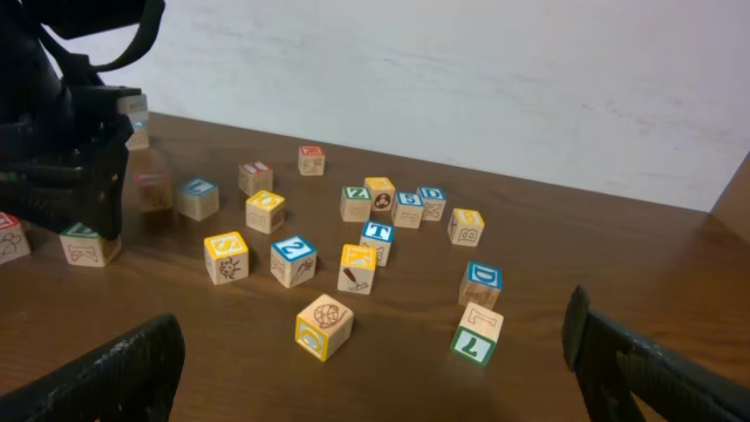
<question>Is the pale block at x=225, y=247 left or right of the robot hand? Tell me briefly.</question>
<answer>Left, no doubt.</answer>
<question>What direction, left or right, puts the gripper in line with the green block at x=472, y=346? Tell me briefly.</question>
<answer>Right, as far as I can tell.</answer>
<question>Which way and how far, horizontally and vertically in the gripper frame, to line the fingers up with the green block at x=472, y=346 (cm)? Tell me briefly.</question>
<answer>Go 7.8 cm to the right and 14.7 cm down.</answer>
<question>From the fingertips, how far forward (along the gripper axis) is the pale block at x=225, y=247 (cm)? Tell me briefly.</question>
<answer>Looks like 20.3 cm.</answer>
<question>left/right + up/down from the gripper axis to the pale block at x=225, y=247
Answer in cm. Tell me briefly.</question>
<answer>You'd move 12.3 cm to the left and 9.0 cm down.</answer>
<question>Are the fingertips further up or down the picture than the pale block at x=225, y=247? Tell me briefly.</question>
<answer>The fingertips are further down in the picture.</answer>
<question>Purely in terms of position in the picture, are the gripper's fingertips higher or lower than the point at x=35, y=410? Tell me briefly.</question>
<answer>The gripper's fingertips are higher in the picture.</answer>
